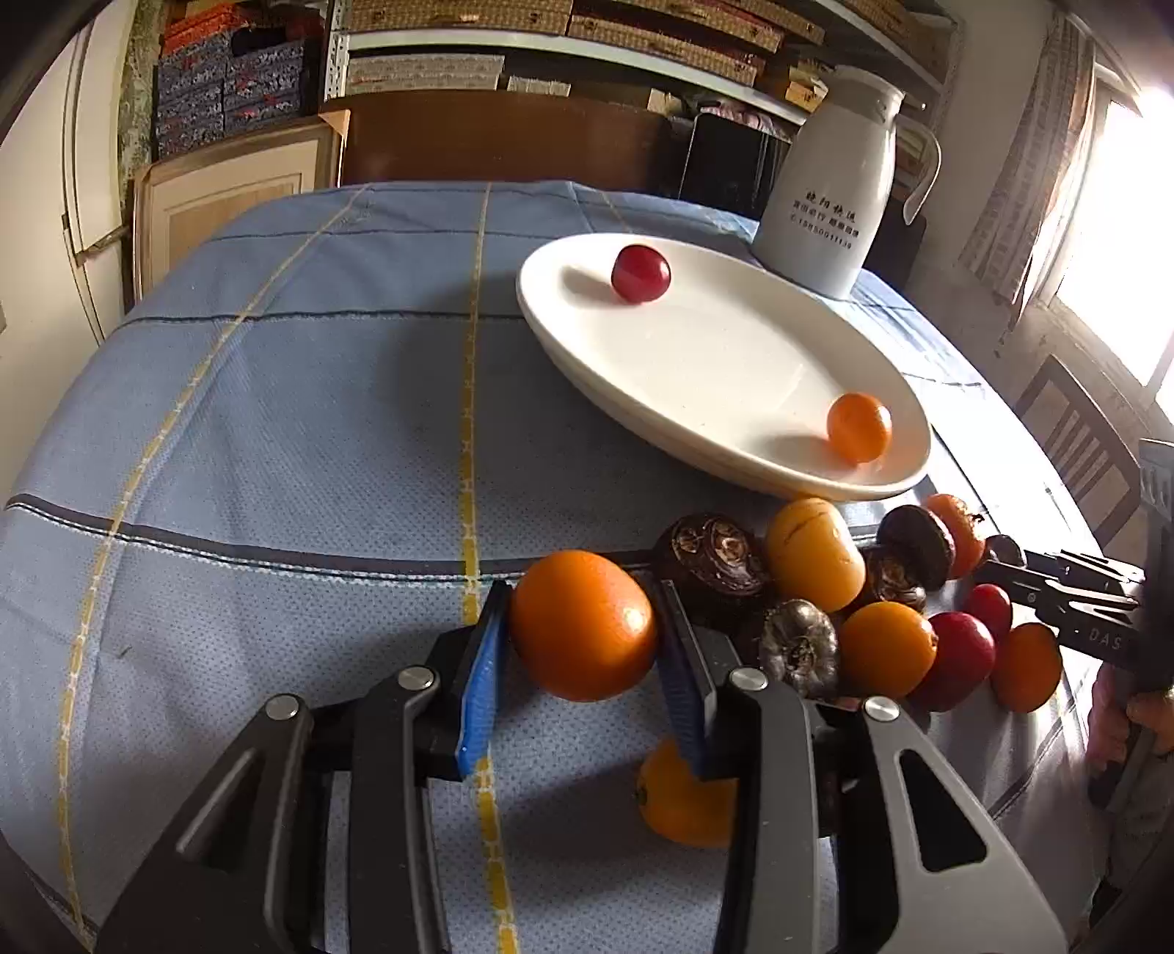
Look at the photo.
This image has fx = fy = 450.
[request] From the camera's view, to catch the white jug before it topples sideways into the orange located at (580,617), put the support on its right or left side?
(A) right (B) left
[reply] B
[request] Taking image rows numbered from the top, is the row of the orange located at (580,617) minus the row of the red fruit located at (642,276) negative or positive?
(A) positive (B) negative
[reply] A
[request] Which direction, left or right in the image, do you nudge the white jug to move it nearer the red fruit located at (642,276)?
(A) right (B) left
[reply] B
